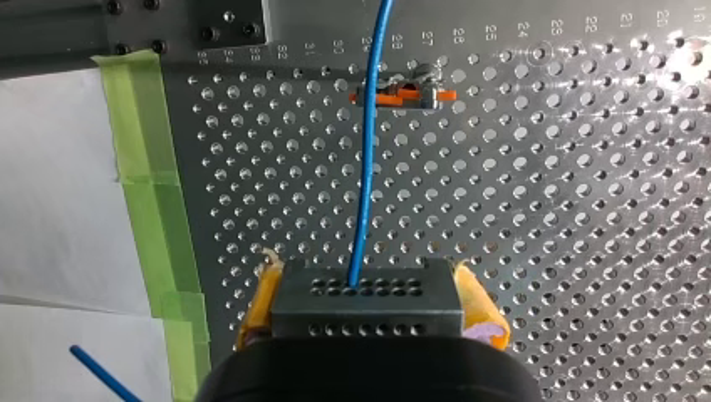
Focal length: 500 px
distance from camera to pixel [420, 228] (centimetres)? 36.9
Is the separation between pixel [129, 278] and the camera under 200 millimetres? no
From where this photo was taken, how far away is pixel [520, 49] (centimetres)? 32.2
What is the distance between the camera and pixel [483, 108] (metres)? 0.336
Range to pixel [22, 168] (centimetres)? 41.8
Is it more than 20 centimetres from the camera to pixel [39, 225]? yes
